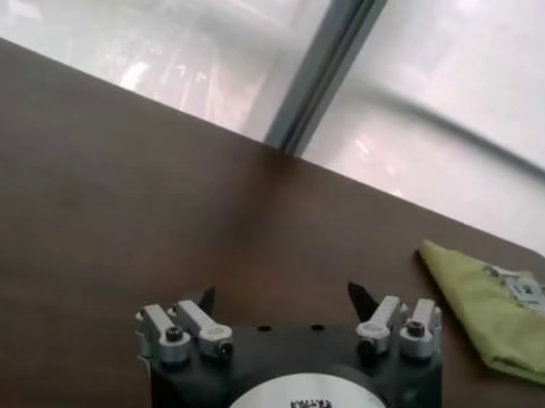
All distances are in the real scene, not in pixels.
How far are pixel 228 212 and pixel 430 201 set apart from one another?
2.377 feet

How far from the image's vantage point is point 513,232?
3.421ft

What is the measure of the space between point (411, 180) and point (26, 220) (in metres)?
0.854

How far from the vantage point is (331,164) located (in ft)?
2.934

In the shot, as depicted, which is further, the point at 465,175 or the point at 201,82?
the point at 465,175

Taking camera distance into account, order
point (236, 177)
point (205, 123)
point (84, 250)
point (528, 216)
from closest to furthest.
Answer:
point (84, 250) < point (236, 177) < point (205, 123) < point (528, 216)

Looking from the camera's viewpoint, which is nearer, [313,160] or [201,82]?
[201,82]

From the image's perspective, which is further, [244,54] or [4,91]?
[244,54]

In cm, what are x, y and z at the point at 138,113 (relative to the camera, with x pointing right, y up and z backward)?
(-19.1, 12.8, -51.7)

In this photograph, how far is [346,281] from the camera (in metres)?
0.426

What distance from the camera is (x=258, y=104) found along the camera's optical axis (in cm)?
78.2

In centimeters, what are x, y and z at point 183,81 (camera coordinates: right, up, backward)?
(-17.8, 24.6, -73.2)

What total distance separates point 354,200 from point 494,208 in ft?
2.024

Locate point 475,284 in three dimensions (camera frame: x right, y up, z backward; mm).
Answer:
(289, -114, -518)

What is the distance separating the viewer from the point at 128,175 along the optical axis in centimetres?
40.2

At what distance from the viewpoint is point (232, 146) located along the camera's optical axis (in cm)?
56.2

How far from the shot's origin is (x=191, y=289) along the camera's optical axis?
31.8 centimetres

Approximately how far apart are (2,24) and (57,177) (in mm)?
474

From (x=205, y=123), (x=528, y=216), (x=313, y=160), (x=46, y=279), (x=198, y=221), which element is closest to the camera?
(x=46, y=279)

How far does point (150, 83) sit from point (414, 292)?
1.992 feet

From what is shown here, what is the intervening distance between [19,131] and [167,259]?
218 mm

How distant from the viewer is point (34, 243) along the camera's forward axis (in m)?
0.286

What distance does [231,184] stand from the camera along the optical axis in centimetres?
47.8
